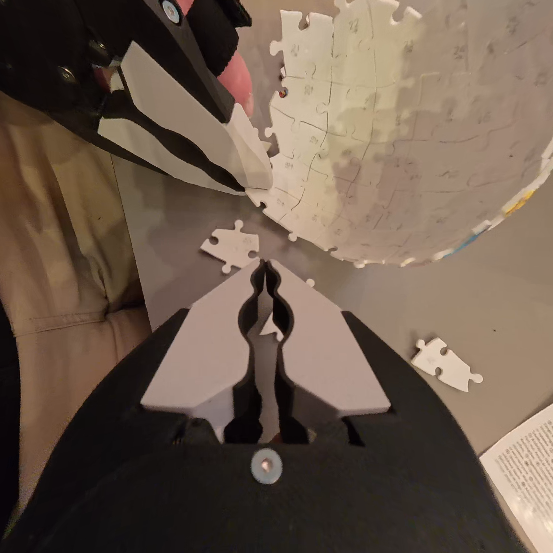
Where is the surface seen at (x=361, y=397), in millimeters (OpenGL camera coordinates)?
(21, -31, -66)

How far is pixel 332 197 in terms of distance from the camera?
0.174m

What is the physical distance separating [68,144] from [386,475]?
10.21 inches

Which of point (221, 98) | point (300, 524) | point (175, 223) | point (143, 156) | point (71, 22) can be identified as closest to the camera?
point (300, 524)

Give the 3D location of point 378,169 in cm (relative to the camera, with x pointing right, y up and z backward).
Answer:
(5.8, 6.1, -15.7)

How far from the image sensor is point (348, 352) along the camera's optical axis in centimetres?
7.9

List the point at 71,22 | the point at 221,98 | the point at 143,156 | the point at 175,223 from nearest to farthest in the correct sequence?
the point at 71,22
the point at 221,98
the point at 143,156
the point at 175,223

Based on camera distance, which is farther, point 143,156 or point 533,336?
point 533,336

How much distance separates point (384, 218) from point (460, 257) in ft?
0.266

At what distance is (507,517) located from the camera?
0.165 meters

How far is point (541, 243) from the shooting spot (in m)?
0.196

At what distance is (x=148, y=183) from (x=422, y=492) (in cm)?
19.4

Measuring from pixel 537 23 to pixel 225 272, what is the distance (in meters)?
0.157

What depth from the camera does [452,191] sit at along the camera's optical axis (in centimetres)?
11.5

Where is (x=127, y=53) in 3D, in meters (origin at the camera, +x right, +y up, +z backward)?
(-0.053, 0.078, -0.093)

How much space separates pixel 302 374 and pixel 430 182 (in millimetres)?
111

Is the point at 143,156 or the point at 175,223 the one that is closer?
the point at 143,156

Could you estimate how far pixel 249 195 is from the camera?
160 mm

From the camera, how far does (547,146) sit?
8.2 centimetres

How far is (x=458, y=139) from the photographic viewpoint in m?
0.116

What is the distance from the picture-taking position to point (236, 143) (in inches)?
4.93

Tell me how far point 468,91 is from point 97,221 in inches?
9.25
